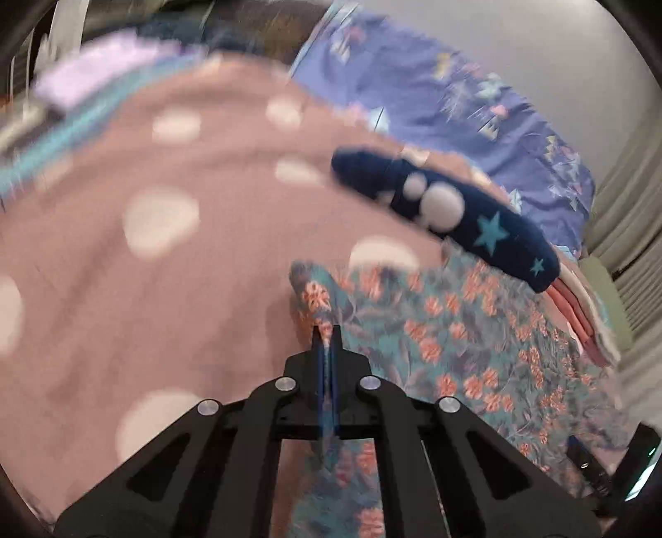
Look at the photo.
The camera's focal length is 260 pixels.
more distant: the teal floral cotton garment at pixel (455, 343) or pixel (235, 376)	The teal floral cotton garment at pixel (455, 343)
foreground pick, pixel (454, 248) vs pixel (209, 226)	Pixel (209, 226)
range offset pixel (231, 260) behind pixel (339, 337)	6.2 cm
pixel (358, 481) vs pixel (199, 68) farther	Pixel (199, 68)
